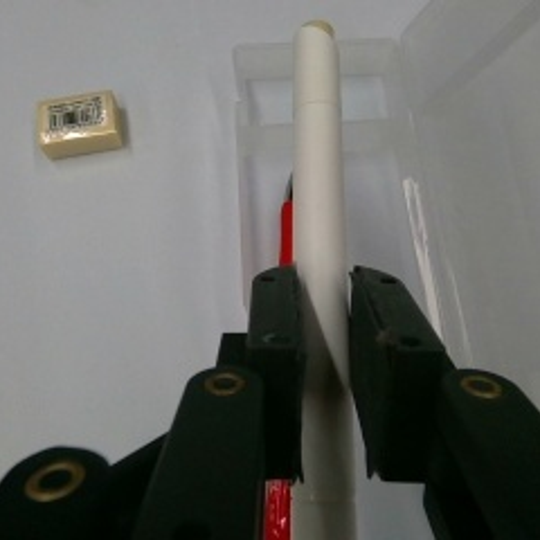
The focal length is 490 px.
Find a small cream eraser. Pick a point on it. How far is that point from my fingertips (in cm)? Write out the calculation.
Where the fingertips would meet: pixel (312, 298), depth ≈ 11.2 cm
Small cream eraser: pixel (77, 118), depth ≈ 20.4 cm
Ahead = object depth - fingertip depth = 20.4 - 11.2 = 9.2 cm
Right of the fingertips ≈ -9.1 cm
Down from the fingertips ≈ -7.0 cm
Distance = √(ahead² + right² + down²) = √(9.2² + (-9.1)² + (-7.0)²) = 14.7 cm
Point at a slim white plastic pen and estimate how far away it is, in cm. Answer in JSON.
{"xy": [322, 502], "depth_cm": 8.3}
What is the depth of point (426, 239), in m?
0.200
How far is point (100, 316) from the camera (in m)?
0.188
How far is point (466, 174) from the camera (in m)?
0.177
